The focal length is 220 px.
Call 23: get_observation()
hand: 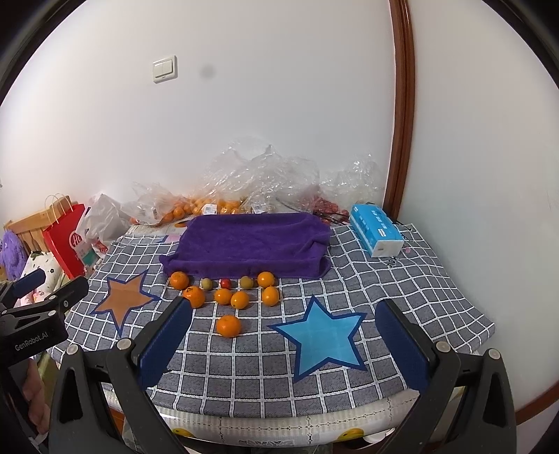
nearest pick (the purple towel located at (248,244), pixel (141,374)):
Pixel (141,374)
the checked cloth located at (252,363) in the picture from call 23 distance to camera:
29.2 cm
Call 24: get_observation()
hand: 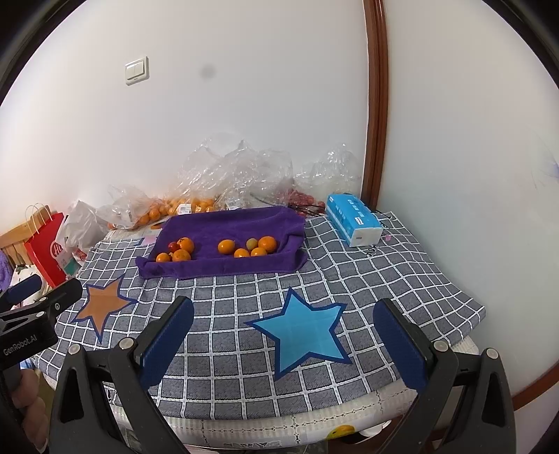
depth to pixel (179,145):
60.1 cm
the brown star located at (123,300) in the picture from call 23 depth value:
37.0 cm
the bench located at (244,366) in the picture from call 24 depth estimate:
27.2 cm
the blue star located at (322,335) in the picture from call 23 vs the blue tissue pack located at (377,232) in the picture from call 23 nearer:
The blue star
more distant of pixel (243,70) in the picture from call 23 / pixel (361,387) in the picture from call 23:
Pixel (243,70) in the picture from call 23
